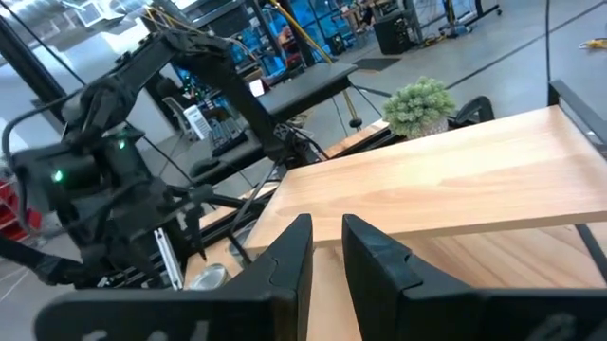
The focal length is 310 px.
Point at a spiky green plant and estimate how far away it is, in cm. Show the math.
Location: (422, 103)
Edges: (390, 128), (444, 86)
Apparent span = sqrt((444 - 390)**2 + (128 - 86)**2) = 68 px
Real span ~ 14.6 cm
Depth = focal length * real span / apparent span = 310 * 14.6 / 68 = 66.6 cm
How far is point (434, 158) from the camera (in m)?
0.396
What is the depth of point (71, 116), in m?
0.387
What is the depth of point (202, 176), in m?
1.065
